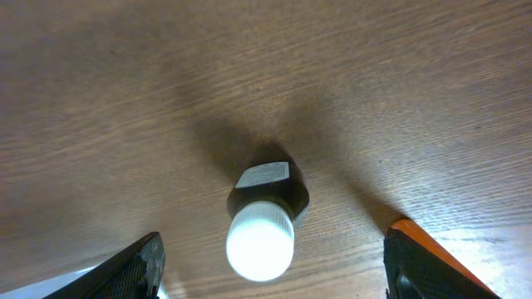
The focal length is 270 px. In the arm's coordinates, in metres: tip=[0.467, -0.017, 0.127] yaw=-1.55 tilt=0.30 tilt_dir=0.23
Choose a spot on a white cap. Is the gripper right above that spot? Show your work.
White cap: at (261, 231)
Going straight down, the gripper lands at: (266, 222)
Error right in the image ≈ -0.002 m
Error up in the image ≈ -0.003 m
Image right, in the arm's axes = (cos(yaw), sin(yaw)) = (cos(-1.55), sin(-1.55)) = (0.021, -1.000)
Image up, in the arm's axes = (-sin(yaw), cos(yaw)) = (1.000, 0.021)
Move = error right × image right + error up × image up = -0.002 × (0.021, -1.000) + (-0.003) × (1.000, 0.021) = (-0.003, 0.002) m
Goal = tip + move = (0.467, -0.017) + (-0.003, 0.002) = (0.464, -0.015) m
Distance to move = √((-0.003)² + 0.002²) = 0.004 m
Lined up (within 0.02 m)? 0.004 < 0.02, so yes
